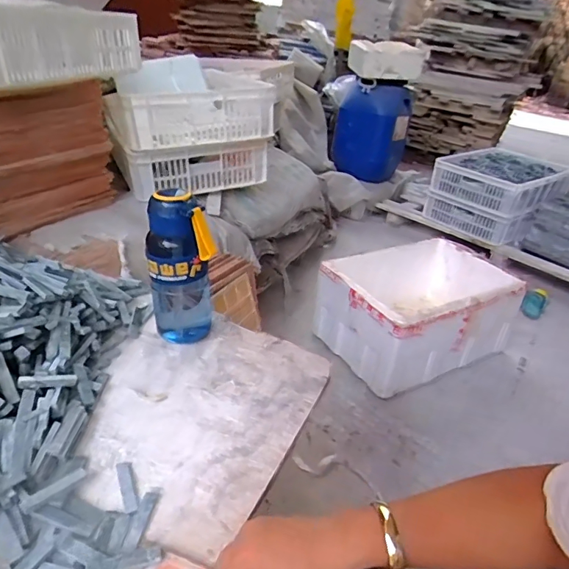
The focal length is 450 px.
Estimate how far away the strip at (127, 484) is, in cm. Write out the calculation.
Endpoints: (123, 462), (133, 512)
Physical size ≈ 5.3 cm
Apparent size = √((133 − 123)² + (512 − 462)²) = 51 px
Distance from the camera = focal length × physical size ÷ apparent size = 450 × 5.3 ÷ 51 = 46.8 cm
